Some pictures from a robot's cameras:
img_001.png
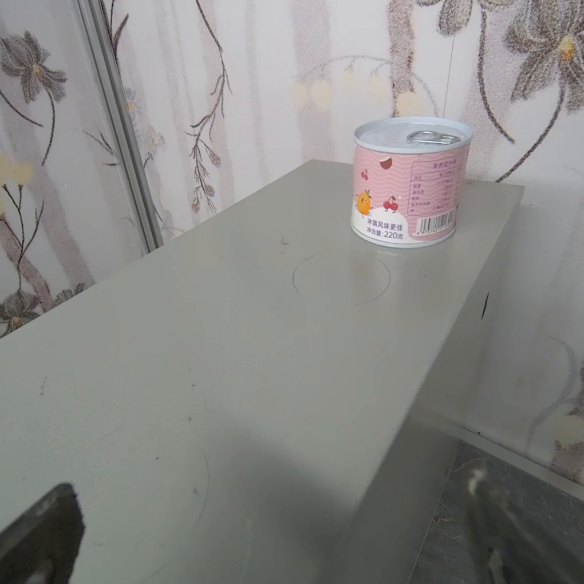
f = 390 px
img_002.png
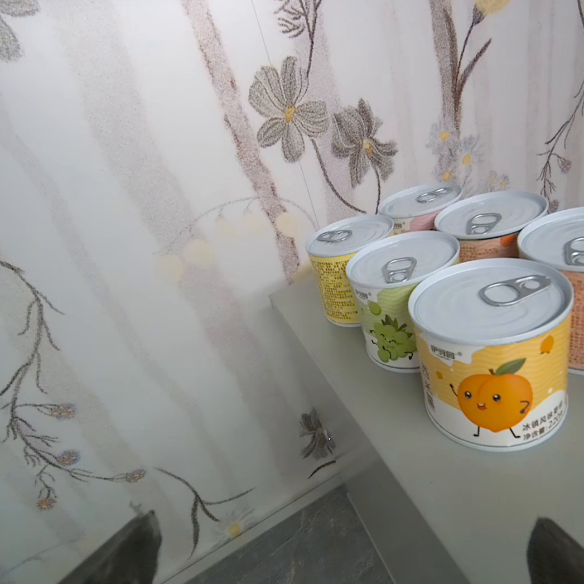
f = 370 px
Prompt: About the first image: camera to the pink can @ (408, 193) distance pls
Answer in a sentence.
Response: I'd say 9.6 inches.

